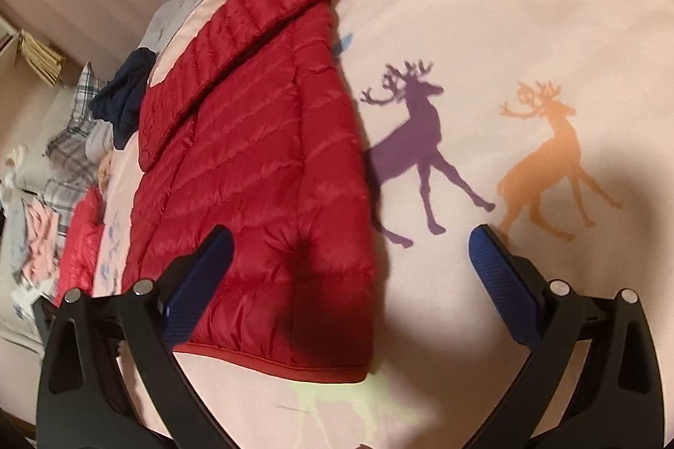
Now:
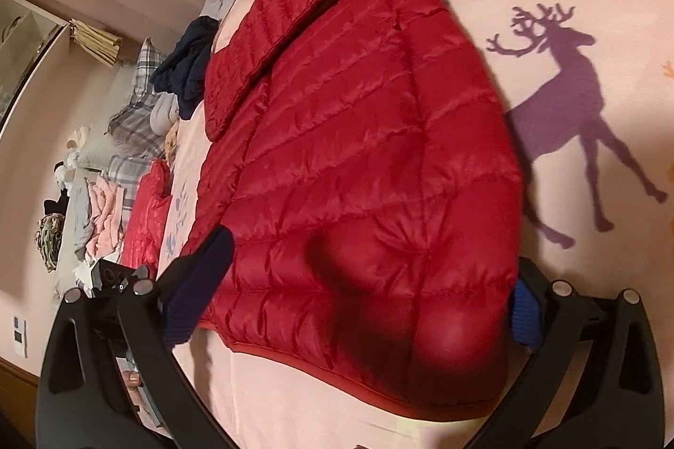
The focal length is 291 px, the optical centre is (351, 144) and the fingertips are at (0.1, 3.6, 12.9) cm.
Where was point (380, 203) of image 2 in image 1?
[269, 217]
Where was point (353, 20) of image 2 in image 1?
[264, 72]
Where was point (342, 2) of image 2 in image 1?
[259, 54]
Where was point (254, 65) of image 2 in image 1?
[184, 104]
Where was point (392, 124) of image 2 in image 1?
[282, 159]
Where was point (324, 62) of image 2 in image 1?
[239, 107]
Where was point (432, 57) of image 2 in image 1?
[315, 107]
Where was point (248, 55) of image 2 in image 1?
[179, 94]
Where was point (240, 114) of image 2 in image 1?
[169, 148]
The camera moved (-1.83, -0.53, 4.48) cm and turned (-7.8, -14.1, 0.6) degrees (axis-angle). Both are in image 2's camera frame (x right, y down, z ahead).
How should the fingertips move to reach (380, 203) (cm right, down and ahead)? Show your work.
Match in image 1: (269, 217)
Lens distortion: too large to triangulate
Estimated depth: about 11.3 cm
Right of the camera = (x - centre x) * depth / focal length = (380 - 351) * 11.3 / 291 = 1.1 cm
Down from the camera = (y - centre y) * depth / focal length = (203 - 144) * 11.3 / 291 = 2.3 cm
From the fingertips = (right, down, depth) - fingertips = (1.1, 2.3, 11.3) - (0.1, 3.6, 12.9) = (1.0, -1.3, -1.6) cm
Between the fingers? maybe
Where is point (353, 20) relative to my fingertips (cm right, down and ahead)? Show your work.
Match in image 1: (264, 72)
Lens distortion: too large to triangulate
Estimated depth: about 20.2 cm
Right of the camera: about 0.2 cm
Down from the camera: about -9.2 cm
From the fingertips = (right, down, depth) - fingertips = (0.2, -9.2, 20.2) - (0.1, 3.6, 12.9) = (0.1, -12.8, 7.3) cm
Between the fingers? no
